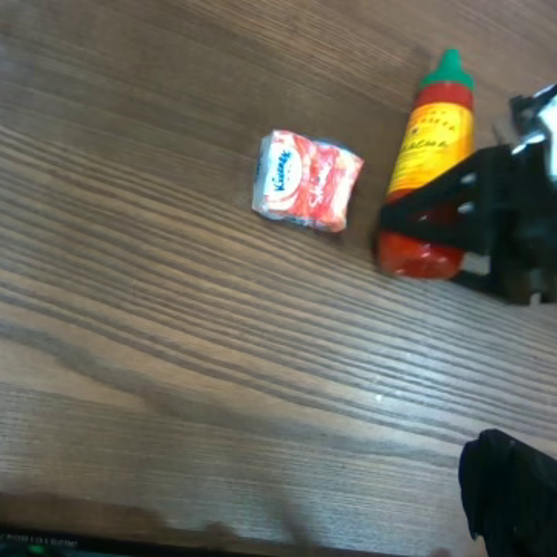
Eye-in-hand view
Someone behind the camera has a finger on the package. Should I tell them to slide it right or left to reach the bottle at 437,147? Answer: Right
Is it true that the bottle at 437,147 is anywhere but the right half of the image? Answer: No
